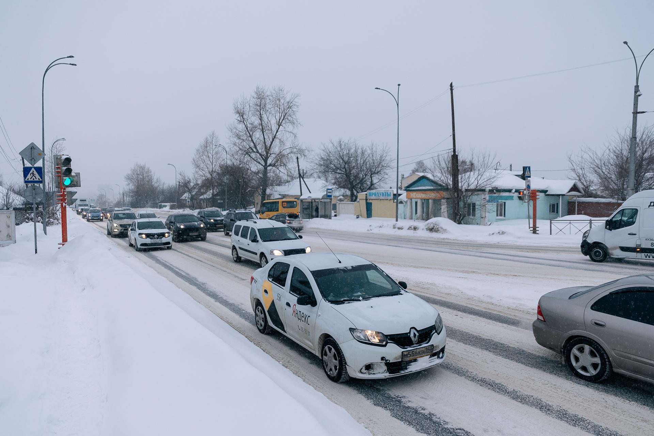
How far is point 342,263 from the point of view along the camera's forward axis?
6.82 m

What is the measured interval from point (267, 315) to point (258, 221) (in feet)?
30.9

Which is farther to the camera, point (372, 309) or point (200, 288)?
point (200, 288)

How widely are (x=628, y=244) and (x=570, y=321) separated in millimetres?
11928

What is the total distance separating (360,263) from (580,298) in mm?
3158

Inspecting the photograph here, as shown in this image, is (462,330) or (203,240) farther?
(203,240)

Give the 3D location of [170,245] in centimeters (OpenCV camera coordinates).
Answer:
(-777, 136, 2083)

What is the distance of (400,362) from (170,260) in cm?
1418

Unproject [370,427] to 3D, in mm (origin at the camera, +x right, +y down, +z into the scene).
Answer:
(452, 2201, 4406)

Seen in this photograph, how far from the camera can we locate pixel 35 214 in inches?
660

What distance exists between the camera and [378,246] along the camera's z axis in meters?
21.9

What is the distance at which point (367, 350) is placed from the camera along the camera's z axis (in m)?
5.11

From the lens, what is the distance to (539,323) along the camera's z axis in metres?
6.02

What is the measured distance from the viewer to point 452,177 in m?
31.5

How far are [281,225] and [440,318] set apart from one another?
10612 millimetres

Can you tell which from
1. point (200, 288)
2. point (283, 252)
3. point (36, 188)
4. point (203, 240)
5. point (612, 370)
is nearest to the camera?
point (612, 370)

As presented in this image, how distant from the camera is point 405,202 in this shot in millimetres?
46906

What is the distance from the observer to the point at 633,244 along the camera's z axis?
14.7 metres

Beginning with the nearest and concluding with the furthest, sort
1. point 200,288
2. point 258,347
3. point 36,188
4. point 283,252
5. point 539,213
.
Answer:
1. point 258,347
2. point 200,288
3. point 283,252
4. point 36,188
5. point 539,213

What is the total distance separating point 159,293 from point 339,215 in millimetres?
46261

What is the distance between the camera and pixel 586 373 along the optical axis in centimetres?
540

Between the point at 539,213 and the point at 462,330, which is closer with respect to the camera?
the point at 462,330

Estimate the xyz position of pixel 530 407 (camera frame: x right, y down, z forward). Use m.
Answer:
(2.30, 2.14, 4.75)
